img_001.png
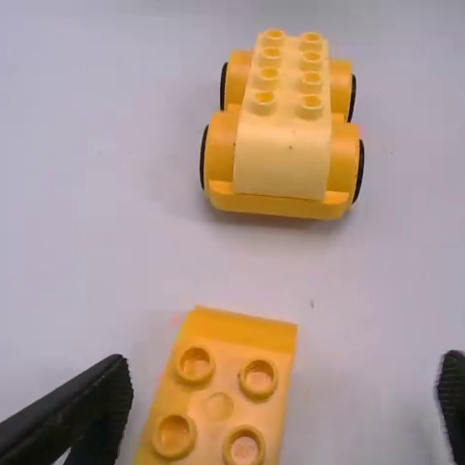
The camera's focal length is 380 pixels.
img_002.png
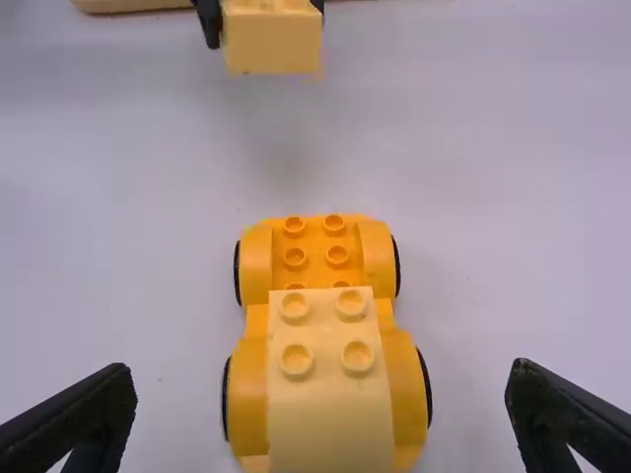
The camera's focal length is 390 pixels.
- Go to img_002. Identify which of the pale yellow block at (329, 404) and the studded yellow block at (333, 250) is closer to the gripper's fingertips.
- the pale yellow block
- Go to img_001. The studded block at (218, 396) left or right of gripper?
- left
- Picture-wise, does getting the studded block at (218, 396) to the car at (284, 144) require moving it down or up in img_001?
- up
